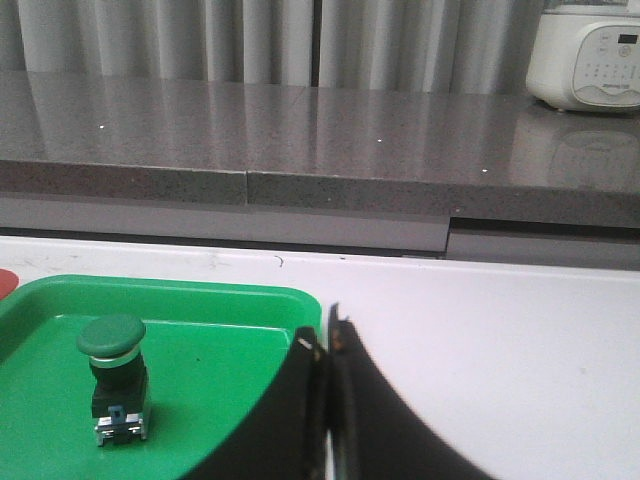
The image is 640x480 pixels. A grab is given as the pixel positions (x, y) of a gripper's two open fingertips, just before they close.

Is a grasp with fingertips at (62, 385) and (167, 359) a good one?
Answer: Yes

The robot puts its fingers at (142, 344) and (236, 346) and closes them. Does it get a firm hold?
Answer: No

